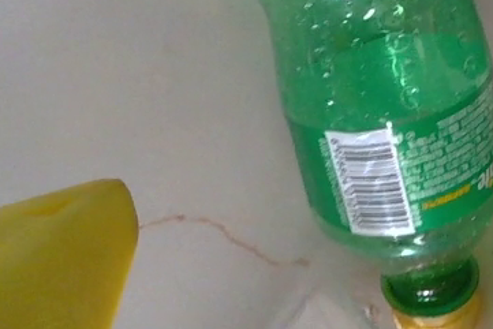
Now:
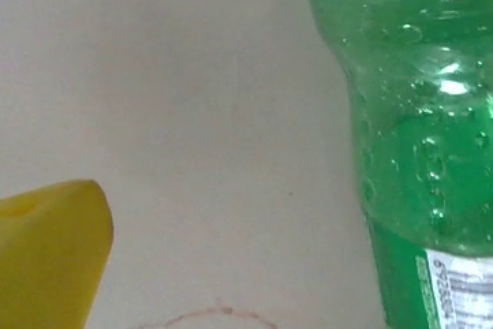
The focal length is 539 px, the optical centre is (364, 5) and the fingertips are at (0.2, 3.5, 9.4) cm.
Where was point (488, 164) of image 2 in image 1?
[363, 62]
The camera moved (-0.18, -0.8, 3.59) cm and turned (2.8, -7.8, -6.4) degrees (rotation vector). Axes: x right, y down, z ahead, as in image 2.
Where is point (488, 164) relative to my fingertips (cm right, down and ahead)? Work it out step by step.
Match in image 1: (363, 62)
Lens distortion: small
Corrected for the turn = (363, 62) rotated by (-2.8, 7.8, 6.4) degrees = (429, 93)
Disparity in y = 93 - 164 = -71 px
Pixels from centre = 93 - 5 = 88 px
Depth = (focal length * move down - pixels from centre * move ahead) / disparity = (539 * (-0.8) - 88 * 3.59) / (-71) = (-431.2 - 315.92) / (-71) = -747.12 / (-71) = 10.5 cm
Right of the camera = (x - centre x) * depth / focal length = (488 - 364) * 10.5 / 539 = 2.4 cm
Down from the camera = (y - centre y) * depth / focal length = (164 - 5) * 10.5 / 539 = 3.1 cm
Offset = (right, down, depth) - fingertips = (2.4, 3.1, 10.5) - (0.2, 3.5, 9.4) = (2.2, -0.4, 1.1) cm
Would closing now pinch that exact spot? maybe
